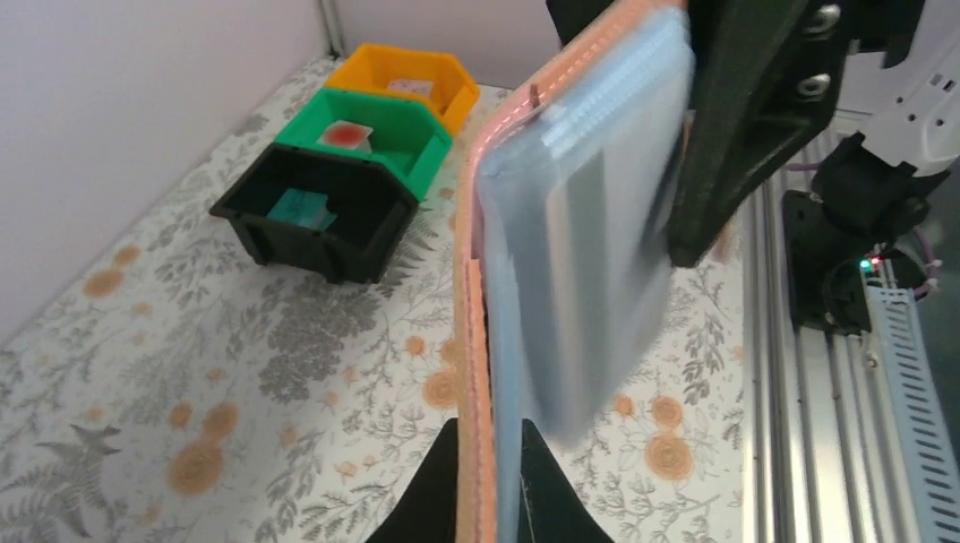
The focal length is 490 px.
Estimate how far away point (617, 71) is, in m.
0.09
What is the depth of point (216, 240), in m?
0.58
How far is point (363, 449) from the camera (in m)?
0.42
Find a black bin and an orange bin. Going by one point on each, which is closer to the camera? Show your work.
Black bin: at (344, 251), depth ~ 48.4 cm
Orange bin: at (385, 70), depth ~ 71.7 cm
Depths: 48.4 < 71.7
Closer to the camera: black bin
